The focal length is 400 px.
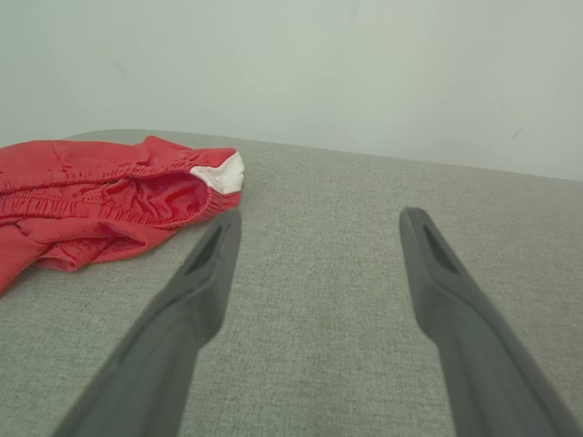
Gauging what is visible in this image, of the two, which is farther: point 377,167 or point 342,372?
point 377,167

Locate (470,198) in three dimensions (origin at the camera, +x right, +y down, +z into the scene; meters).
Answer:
(0.163, -0.018, 0.349)

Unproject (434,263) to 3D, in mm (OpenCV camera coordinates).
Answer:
(33, 10, 88)

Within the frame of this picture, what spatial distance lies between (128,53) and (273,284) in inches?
18.30

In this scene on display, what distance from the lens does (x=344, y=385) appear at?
0.639 feet

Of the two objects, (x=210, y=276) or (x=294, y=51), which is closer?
(x=210, y=276)

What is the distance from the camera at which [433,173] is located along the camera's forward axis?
1.296 ft

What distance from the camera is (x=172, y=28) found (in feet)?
1.747

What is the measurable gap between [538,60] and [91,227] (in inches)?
22.26

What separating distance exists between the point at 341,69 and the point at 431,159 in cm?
19.2

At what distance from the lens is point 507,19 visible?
0.482 meters

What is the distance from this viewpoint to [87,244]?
0.250 metres

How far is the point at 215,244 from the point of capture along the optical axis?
9.8cm

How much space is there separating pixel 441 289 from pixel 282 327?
0.493 feet

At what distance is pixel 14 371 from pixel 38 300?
0.148ft

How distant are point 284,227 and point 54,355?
0.157 meters

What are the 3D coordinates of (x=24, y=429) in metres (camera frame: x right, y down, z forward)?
(-0.117, 0.092, 0.177)

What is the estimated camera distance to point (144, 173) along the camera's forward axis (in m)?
0.282

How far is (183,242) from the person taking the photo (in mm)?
274

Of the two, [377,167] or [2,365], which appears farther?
[377,167]

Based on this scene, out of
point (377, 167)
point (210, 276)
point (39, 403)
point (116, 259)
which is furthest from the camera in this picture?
point (377, 167)

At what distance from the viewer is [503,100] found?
53.3 centimetres

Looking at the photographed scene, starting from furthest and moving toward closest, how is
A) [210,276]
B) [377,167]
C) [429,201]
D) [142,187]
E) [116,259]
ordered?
1. [377,167]
2. [429,201]
3. [142,187]
4. [116,259]
5. [210,276]
